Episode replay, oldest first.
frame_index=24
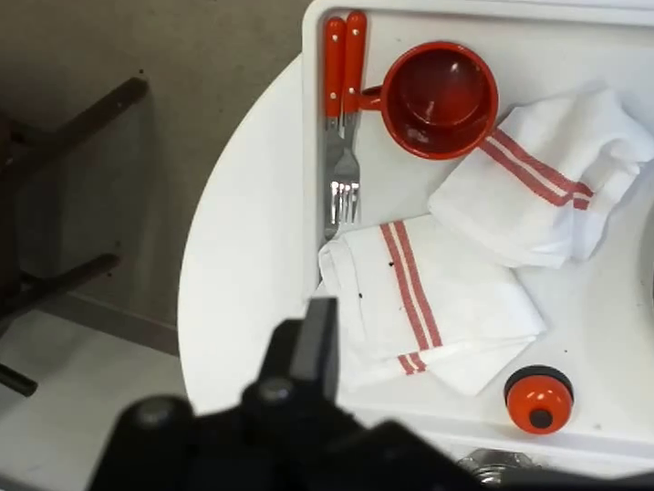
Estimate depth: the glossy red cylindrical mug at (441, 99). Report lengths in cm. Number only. 57.3
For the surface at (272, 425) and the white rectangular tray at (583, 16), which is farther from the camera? white rectangular tray at (583, 16)
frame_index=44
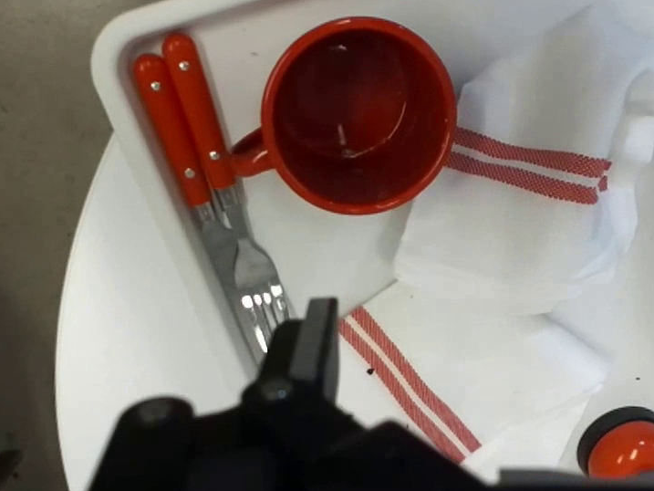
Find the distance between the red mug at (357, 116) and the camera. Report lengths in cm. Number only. 37.2
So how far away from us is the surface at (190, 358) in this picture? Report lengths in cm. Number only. 46.0
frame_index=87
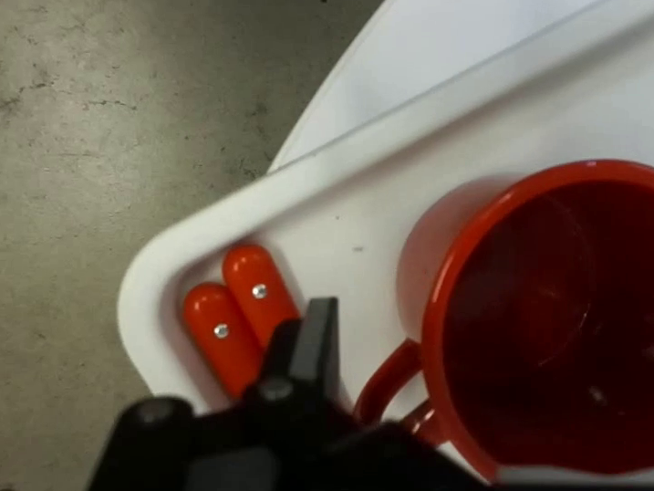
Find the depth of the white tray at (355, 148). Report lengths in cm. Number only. 20.6
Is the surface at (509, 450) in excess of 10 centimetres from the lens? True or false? true
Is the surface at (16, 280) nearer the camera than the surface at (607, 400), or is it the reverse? surface at (607, 400)
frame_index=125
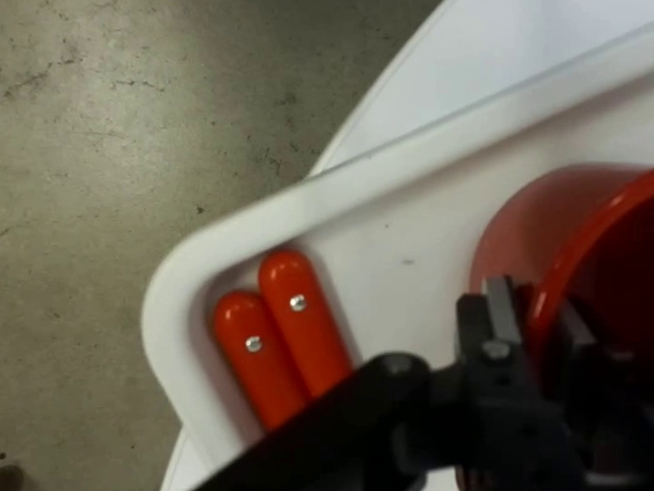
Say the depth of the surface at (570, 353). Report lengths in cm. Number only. 13.7
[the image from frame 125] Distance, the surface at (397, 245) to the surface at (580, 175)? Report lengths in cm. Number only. 5.8
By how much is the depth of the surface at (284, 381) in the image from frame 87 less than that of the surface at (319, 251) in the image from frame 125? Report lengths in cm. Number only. 8.9
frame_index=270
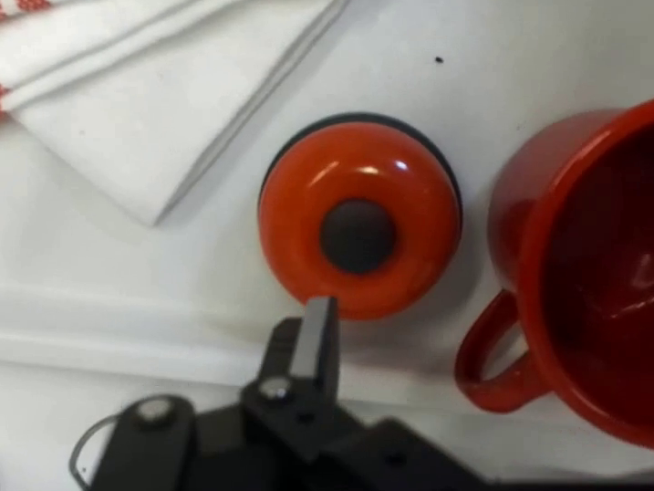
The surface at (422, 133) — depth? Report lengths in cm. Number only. 23.3
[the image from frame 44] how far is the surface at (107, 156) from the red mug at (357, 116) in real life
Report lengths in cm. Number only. 14.5
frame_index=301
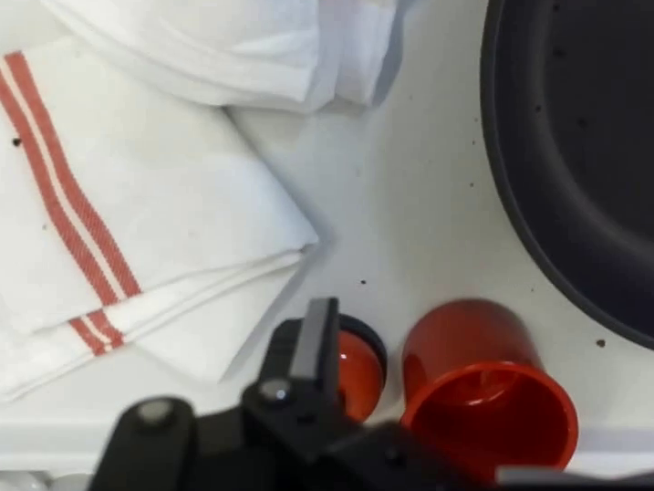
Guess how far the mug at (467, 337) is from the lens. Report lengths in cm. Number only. 35.3
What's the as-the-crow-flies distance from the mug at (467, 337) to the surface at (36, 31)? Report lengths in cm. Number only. 27.3
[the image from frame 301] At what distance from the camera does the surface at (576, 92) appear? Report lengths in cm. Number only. 34.3
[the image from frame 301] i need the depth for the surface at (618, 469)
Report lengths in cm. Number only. 42.4
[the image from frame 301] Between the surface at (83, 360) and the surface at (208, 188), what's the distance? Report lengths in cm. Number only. 14.2
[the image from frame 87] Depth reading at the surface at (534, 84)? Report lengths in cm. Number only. 21.9
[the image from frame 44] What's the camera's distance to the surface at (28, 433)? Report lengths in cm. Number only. 140.6
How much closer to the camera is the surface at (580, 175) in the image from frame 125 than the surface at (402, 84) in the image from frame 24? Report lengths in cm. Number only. 38.6
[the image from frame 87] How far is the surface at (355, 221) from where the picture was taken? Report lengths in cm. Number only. 23.0
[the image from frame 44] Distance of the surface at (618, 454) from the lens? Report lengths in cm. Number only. 46.4
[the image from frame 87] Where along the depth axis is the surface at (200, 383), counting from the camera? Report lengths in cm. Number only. 22.6
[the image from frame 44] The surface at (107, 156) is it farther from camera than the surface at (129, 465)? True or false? true
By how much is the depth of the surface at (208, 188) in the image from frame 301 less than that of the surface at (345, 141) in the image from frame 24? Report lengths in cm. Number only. 26.9
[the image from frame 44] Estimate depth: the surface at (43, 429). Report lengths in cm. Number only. 140.5
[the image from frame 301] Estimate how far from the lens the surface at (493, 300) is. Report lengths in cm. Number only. 39.3
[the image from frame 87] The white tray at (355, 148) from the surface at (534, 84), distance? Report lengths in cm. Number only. 6.6
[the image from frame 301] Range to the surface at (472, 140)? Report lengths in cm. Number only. 35.9
